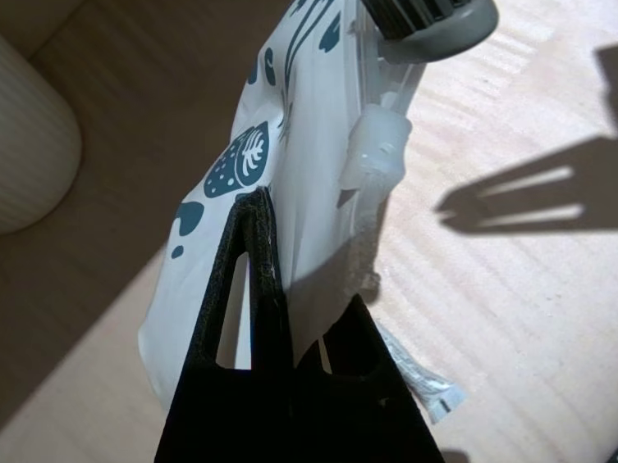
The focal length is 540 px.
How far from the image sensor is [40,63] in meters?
0.295

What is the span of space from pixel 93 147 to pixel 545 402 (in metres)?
0.246

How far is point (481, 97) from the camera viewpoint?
269mm

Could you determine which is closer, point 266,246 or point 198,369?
point 198,369

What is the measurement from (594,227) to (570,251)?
0.015m

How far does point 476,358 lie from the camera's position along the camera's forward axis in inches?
9.39

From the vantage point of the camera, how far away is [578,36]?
0.274 m

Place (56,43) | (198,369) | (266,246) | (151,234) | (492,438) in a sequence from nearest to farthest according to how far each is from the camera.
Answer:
(198,369) < (266,246) < (492,438) < (151,234) < (56,43)

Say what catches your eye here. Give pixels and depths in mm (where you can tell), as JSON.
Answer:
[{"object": "bag", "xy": [306, 128]}, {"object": "toothbrush", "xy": [422, 5], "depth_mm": 84}]

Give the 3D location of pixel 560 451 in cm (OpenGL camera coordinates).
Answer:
(9.9, -8.8, -23.1)

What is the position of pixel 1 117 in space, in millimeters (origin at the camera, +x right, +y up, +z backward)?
(-128, 48, -206)

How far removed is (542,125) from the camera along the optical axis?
0.864 ft

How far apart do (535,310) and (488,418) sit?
0.049 metres

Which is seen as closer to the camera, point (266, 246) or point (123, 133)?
point (266, 246)

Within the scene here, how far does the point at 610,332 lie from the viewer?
24.0 centimetres

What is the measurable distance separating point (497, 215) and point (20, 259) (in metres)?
0.236

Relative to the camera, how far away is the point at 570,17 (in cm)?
27.7

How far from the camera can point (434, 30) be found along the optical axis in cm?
8.5
